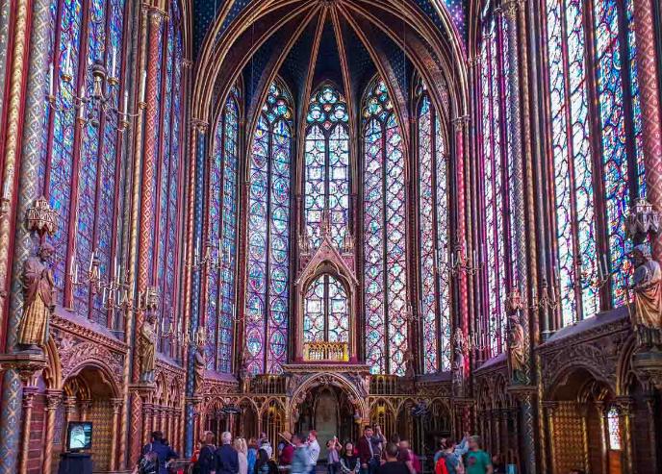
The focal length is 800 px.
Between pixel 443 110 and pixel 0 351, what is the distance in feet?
77.9

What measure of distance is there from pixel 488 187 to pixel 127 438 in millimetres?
14775

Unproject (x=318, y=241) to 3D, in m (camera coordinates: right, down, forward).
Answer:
(-0.59, 0.22, 36.16)

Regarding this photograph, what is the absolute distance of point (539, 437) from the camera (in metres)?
19.7

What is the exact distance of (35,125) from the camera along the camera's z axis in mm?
13797

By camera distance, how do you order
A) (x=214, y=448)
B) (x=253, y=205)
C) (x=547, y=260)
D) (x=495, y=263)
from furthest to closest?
(x=253, y=205), (x=495, y=263), (x=547, y=260), (x=214, y=448)

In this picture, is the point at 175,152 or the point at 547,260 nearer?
the point at 547,260

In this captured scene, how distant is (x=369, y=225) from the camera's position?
3781cm

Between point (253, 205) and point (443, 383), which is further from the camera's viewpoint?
point (253, 205)

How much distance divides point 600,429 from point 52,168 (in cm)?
1351

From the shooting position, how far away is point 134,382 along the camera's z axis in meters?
21.0

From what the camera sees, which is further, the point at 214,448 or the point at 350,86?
the point at 350,86

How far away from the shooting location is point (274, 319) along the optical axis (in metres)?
36.5

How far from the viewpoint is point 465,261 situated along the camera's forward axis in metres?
28.4

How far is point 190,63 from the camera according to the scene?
31.1 metres

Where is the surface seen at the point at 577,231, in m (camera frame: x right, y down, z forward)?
(5.93, -0.14, 19.20)

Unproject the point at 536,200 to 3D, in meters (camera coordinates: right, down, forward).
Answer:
(5.51, -0.98, 21.45)

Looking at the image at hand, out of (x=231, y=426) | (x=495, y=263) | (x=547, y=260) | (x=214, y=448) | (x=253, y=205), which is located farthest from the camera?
(x=253, y=205)

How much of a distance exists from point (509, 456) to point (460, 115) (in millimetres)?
14841

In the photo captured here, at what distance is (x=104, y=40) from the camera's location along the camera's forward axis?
20375mm

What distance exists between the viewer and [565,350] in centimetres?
1858

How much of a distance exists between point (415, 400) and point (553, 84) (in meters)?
14.9

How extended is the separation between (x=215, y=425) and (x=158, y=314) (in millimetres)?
8144
